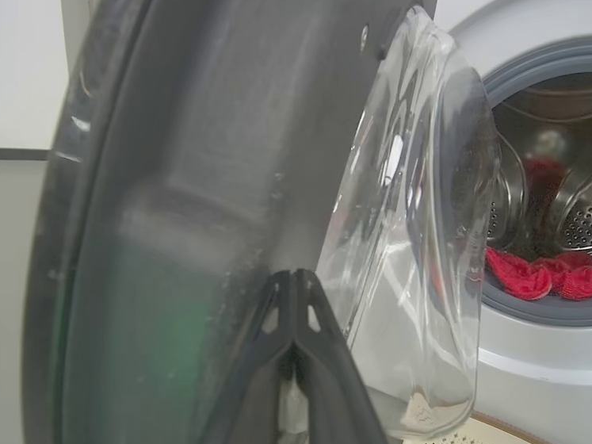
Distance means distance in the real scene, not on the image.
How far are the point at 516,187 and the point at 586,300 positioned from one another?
33.1 cm

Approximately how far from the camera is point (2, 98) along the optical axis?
133.8cm

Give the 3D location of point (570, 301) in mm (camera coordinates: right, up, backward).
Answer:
(365, -107, -511)

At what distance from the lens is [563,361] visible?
20.22 inches

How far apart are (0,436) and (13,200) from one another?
33.47 inches

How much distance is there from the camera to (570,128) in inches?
26.88

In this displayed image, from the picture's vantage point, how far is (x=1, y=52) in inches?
50.09

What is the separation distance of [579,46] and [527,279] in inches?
11.88

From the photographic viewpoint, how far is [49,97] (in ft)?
4.485

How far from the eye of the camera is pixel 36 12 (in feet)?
4.082

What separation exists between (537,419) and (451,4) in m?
0.558

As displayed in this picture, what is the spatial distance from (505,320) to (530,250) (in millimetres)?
296

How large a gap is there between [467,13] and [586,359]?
1.497 feet

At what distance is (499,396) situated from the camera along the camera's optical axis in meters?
0.557

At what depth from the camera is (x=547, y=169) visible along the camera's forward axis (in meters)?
0.735

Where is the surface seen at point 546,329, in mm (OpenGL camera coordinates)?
(333, -144, -512)

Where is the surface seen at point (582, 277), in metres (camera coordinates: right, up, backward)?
(0.390, -0.077, -0.522)

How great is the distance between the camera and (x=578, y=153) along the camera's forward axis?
0.691 metres
